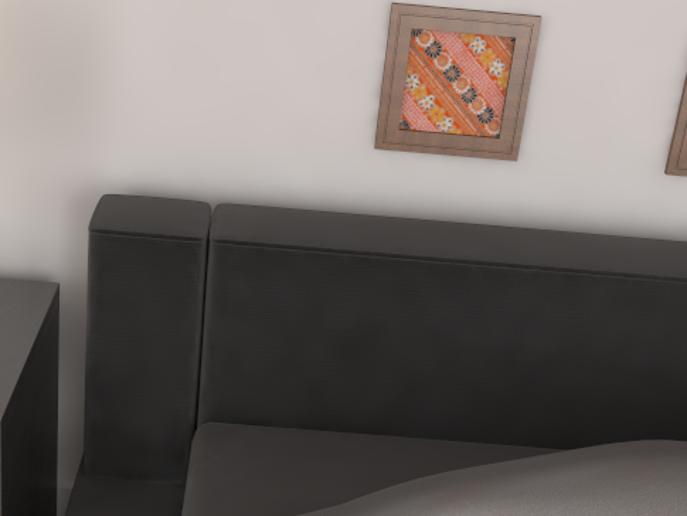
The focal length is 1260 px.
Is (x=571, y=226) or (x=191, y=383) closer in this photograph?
(x=191, y=383)

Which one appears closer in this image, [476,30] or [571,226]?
[476,30]

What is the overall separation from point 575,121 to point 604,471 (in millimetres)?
576

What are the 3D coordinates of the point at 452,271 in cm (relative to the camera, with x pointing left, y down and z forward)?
(-14, 2, 164)

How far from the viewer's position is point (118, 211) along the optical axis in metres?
1.65

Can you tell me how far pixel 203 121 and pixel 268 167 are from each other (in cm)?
11

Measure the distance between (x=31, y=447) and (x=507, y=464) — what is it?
2.10ft

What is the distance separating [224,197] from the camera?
5.86ft

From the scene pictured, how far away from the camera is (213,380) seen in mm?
1686

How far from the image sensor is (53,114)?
173cm

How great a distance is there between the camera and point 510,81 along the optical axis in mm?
1731

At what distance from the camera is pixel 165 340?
1661mm

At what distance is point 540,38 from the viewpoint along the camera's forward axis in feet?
5.65

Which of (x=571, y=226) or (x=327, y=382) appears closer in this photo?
(x=327, y=382)

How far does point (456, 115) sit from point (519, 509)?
2.14 feet

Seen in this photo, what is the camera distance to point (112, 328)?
1651mm

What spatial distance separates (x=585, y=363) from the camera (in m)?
1.70

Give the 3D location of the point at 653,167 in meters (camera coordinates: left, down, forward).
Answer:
(-0.44, -0.13, 1.80)

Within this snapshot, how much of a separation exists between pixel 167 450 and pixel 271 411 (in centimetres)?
16

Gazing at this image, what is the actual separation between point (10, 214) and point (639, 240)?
0.89 m

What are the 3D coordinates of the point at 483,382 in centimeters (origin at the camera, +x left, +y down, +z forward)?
(-19, 17, 170)
